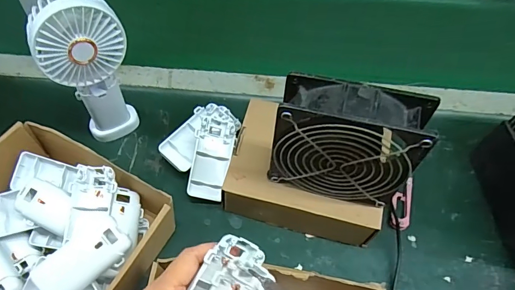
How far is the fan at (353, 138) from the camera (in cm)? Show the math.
Endpoints: (275, 120), (435, 143)
Real size ≈ 14.7 cm
Size in the image = √((435 - 275)² + (143 - 120)²) = 162 px
Focal length ≈ 380 px
Depth = focal length × real size / size in the image = 380 × 14.7 / 162 = 34.5 cm
